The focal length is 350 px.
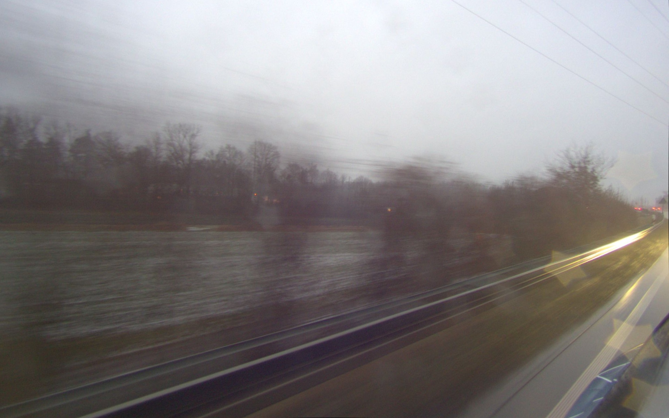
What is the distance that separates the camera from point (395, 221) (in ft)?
27.0

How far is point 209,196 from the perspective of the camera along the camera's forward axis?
4.66 meters

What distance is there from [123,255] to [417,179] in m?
6.30

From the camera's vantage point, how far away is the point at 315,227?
6875 mm

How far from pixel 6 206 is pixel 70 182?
1.90 ft

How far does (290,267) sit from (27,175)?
23.4 meters

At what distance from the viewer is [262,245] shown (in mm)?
5660

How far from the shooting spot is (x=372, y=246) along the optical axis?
671 centimetres

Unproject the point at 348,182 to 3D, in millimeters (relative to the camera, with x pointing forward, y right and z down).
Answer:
(7549, 404, -484)

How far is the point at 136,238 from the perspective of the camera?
4070 millimetres

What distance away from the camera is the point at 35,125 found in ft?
12.5

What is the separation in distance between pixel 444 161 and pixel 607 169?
2417 centimetres

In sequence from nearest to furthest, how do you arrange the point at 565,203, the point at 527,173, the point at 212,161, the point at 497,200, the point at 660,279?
the point at 212,161
the point at 660,279
the point at 497,200
the point at 527,173
the point at 565,203

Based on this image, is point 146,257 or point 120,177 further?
point 120,177

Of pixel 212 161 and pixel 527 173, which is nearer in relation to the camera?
pixel 212 161

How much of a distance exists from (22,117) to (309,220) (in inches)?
181

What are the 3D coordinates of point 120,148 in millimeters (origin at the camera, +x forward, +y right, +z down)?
(4252, -2581, -666)

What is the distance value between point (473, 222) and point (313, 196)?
5819mm

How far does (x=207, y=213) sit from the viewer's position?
16.6 ft

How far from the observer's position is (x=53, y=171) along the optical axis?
12.6 feet

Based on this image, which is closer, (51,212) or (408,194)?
(51,212)

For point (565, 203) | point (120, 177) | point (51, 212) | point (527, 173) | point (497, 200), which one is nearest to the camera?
point (51, 212)

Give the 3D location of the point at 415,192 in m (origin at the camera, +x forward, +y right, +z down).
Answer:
(8.29, 2.05, -0.30)
